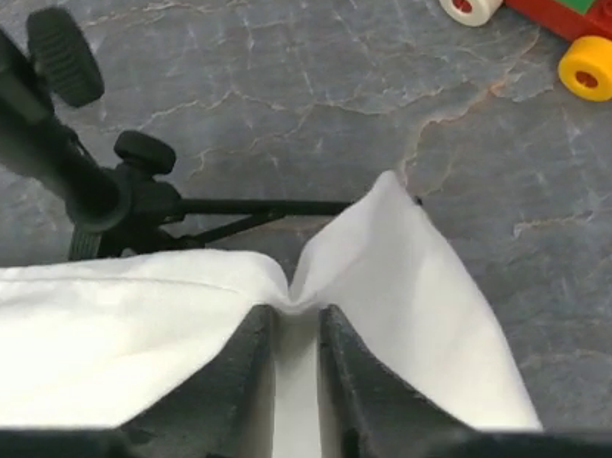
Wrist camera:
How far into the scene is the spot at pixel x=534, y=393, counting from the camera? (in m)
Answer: 0.253
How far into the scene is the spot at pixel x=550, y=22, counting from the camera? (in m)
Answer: 0.281
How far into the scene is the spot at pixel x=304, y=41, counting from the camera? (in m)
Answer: 0.306
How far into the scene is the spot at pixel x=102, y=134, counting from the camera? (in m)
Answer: 0.300
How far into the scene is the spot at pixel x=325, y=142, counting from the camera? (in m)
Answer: 0.290
